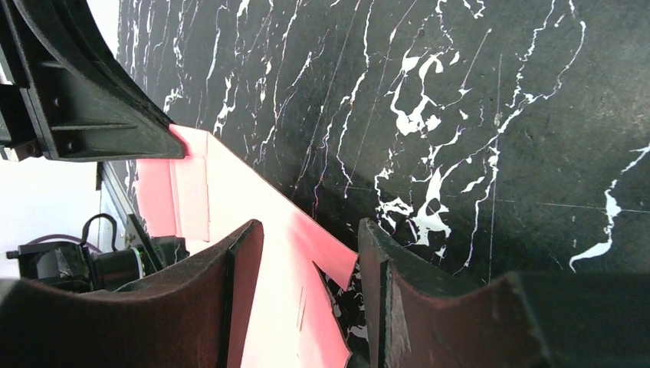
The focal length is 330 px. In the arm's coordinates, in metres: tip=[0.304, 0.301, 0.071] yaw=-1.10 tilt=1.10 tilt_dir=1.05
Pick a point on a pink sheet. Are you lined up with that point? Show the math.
Pink sheet: pixel (201, 192)
Spot straight below the gripper: (382, 216)
Offset right in the picture ≈ -0.130 m
Offset up in the picture ≈ 0.011 m
Picture right, in the arm's axes = (cos(yaw), sin(yaw)) = (cos(-1.10), sin(-1.10)) = (0.454, -0.891)
Picture up, in the arm's axes = (-sin(yaw), cos(yaw)) = (0.891, 0.454)
Move = offset right × picture right + offset up × picture up = -0.130 × (0.454, -0.891) + 0.011 × (0.891, 0.454) = (-0.049, 0.121) m
Goal = tip + move = (0.304, 0.301) + (-0.049, 0.121) = (0.255, 0.422) m
Distance to move = √((-0.049)² + 0.121²) = 0.131 m
Lined up (within 0.02 m)? 0.131 ≥ 0.02, so no
